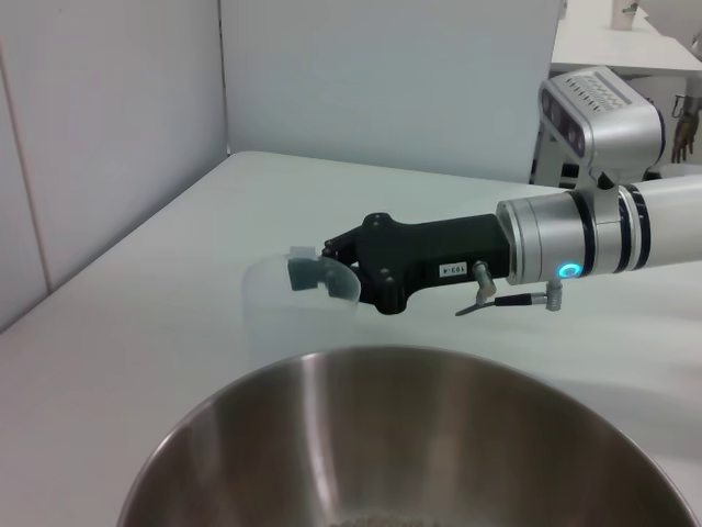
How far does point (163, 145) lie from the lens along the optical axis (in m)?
0.721

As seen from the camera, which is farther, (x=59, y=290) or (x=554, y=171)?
(x=554, y=171)

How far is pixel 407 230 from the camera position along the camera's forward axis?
43.9cm

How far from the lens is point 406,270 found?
0.419 meters

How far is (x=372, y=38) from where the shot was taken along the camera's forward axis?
30.36 inches

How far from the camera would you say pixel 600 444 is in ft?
1.015

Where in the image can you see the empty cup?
[291, 302]

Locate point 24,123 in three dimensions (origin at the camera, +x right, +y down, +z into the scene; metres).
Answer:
(-0.241, -0.108, 0.509)

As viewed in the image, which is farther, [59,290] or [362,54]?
[362,54]

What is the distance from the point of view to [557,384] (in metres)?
0.470

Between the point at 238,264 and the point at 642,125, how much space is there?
37.0cm

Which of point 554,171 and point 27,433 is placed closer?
point 27,433

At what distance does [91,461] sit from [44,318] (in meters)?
0.171

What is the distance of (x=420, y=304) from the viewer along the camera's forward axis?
55.6 centimetres

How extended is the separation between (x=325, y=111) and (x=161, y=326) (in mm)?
409

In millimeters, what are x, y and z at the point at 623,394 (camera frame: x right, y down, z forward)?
(192, 88, 463)

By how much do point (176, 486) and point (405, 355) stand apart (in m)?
0.132

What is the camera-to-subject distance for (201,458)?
308 millimetres
